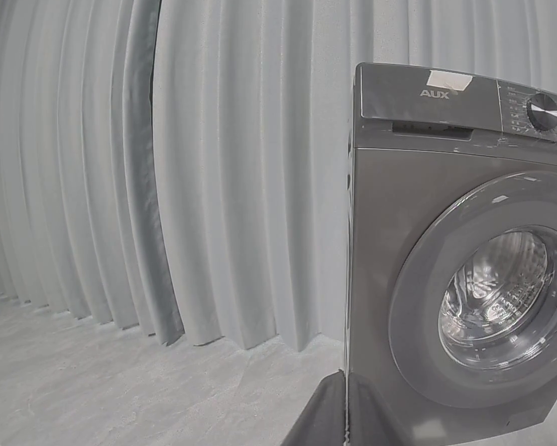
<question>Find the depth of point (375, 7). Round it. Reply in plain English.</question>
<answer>By my estimate, point (375, 7) is 0.69 meters from the camera.</answer>
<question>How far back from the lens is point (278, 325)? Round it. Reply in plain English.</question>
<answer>The depth of point (278, 325) is 0.99 meters.</answer>
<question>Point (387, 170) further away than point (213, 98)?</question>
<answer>no</answer>
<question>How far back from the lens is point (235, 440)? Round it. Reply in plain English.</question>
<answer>Point (235, 440) appears at a camera distance of 0.60 meters.</answer>
